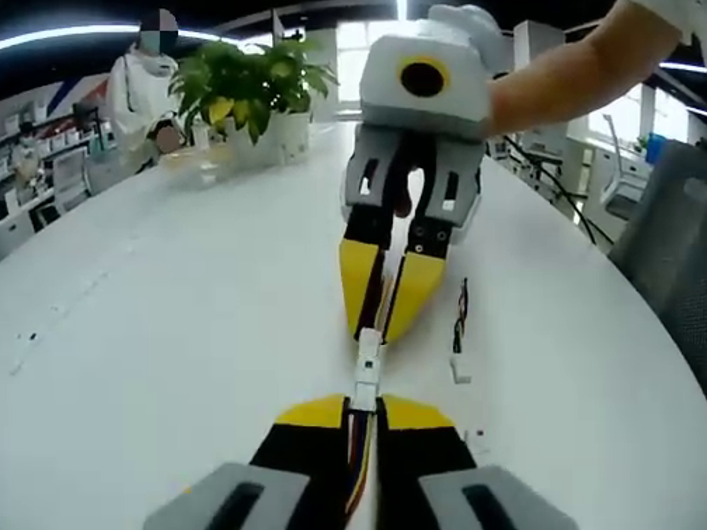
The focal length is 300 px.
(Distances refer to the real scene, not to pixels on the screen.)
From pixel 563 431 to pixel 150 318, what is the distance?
0.29m

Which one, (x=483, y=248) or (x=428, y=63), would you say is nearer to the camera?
(x=428, y=63)

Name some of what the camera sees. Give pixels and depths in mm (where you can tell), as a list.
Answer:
- white table (132,331): 184 mm
- spare cable (460,331)
- potted green plant (247,86): 476 mm

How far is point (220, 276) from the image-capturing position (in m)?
0.25

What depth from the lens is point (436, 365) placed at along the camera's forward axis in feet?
0.52

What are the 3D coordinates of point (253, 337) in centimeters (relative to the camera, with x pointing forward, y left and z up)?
(18.4, 6.6, -4.8)

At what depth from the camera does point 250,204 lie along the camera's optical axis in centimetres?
41.0

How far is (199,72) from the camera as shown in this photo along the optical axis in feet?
1.46

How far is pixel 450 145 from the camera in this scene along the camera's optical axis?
170mm

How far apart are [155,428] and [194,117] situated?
0.65m

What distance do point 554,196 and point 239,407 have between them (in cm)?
369.0

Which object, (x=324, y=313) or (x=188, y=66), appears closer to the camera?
(x=324, y=313)

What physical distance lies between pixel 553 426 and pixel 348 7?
5885 mm

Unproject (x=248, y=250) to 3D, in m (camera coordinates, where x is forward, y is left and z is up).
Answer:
(0.286, 0.106, 0.014)

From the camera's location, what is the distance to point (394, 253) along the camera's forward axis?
0.881 feet

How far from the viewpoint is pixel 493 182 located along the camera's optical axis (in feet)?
1.52

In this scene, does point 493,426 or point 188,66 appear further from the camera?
point 188,66

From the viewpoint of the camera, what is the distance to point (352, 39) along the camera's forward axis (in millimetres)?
4127
